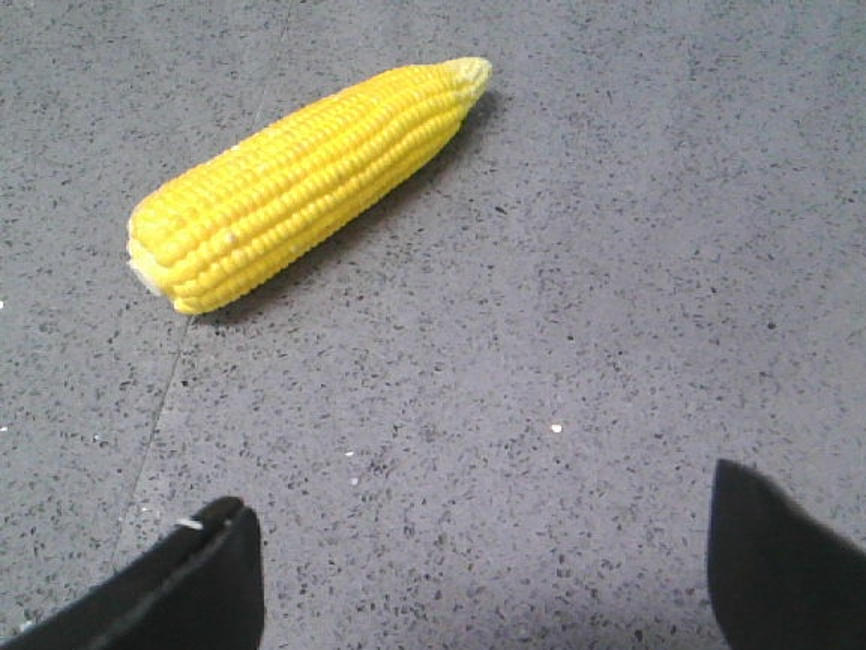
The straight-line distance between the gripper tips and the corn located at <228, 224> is 0.20 m.
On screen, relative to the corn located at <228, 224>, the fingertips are lower.
